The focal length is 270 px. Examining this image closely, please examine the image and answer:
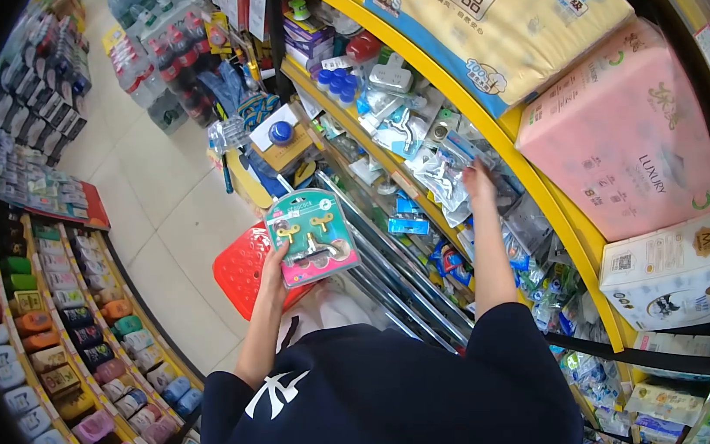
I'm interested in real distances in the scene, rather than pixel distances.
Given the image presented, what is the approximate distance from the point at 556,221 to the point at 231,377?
549 mm

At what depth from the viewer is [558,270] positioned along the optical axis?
1.879ft

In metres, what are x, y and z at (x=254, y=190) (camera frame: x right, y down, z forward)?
(-0.406, -0.125, 1.016)

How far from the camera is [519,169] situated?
34.0 centimetres

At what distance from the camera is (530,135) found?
0.924 feet

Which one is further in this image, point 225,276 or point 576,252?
point 225,276

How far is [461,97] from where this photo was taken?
1.085ft

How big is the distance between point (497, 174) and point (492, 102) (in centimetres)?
33.3

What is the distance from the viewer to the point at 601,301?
1.077 ft

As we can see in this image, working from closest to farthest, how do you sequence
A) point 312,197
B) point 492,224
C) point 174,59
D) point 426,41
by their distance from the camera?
point 426,41, point 492,224, point 312,197, point 174,59

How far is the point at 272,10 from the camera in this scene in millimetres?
469

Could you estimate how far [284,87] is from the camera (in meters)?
0.85

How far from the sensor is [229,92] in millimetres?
971

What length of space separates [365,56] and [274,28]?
0.25m

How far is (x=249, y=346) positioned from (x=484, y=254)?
0.42 m

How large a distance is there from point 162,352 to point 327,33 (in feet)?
4.94

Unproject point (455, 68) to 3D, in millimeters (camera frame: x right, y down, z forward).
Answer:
(137, -216, 309)

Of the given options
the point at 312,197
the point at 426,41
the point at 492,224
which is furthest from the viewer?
the point at 312,197

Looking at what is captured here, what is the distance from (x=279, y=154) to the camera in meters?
0.87

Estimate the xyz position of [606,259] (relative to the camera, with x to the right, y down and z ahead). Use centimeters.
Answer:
(44.4, 6.6, 30.8)

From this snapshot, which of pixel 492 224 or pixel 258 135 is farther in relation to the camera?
pixel 258 135

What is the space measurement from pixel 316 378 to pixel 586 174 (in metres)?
0.42

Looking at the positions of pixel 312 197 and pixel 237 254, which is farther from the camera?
pixel 237 254
